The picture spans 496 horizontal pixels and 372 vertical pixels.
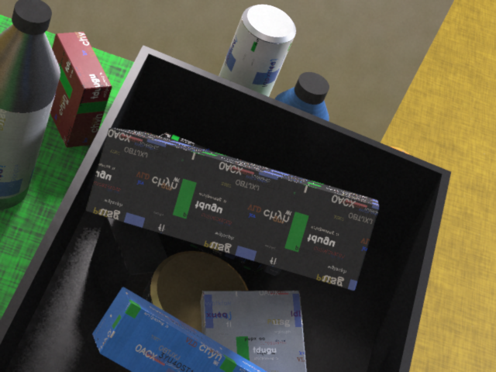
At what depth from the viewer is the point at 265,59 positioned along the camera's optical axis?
51.55 inches

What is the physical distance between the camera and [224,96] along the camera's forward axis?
4.129 feet

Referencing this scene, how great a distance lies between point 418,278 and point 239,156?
0.752ft

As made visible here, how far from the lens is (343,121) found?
5.958 ft

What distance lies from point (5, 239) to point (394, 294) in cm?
34.7

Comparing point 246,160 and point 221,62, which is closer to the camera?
point 246,160

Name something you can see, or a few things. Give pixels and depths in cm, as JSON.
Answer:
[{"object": "bottle", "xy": [24, 96], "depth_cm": 113.4}, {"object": "block", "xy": [125, 257], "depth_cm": 115.3}]

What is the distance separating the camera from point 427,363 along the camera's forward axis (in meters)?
2.17

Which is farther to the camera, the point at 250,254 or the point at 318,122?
the point at 318,122

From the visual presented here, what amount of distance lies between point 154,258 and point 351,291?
0.711ft

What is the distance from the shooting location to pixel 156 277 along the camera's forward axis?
1.11 meters

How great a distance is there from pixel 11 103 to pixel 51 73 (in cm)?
4.1

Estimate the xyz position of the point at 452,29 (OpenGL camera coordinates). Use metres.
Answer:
(0.410, 0.314, -2.798)

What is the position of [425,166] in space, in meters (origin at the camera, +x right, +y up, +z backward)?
(0.160, 0.018, -1.256)

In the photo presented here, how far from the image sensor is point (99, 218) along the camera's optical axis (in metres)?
1.25

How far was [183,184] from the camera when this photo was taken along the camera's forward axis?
1.04 m

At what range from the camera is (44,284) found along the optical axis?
1.15 m

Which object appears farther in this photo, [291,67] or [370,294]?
[291,67]
